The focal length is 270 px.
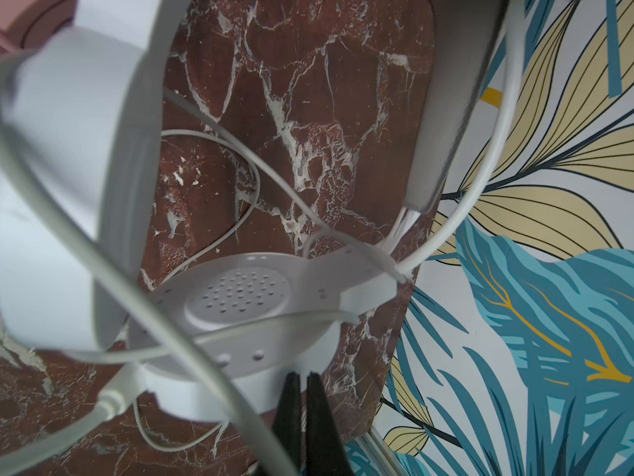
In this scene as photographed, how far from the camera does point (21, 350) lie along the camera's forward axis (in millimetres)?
213

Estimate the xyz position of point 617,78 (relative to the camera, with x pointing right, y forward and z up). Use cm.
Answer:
(33.5, 31.7, 16.8)

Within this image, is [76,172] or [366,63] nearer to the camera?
[76,172]

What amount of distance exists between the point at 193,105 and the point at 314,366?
0.719 ft

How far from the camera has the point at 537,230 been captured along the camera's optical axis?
1.255 feet

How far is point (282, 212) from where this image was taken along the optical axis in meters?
0.303

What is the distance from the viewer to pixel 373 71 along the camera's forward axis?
11.98 inches

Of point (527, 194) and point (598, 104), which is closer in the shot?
point (598, 104)

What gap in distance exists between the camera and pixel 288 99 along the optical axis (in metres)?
0.263

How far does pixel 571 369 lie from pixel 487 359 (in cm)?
9.8

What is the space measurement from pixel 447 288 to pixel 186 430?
0.449 m

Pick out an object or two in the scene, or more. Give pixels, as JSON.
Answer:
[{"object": "earcup", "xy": [241, 297]}]

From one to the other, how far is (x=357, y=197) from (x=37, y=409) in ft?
1.275

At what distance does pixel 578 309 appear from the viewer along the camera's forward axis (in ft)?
1.163

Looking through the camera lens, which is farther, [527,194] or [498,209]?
[498,209]

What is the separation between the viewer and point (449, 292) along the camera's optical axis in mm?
485

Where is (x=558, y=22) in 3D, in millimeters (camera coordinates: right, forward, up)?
(303, 351, 255)

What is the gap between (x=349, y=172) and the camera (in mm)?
334
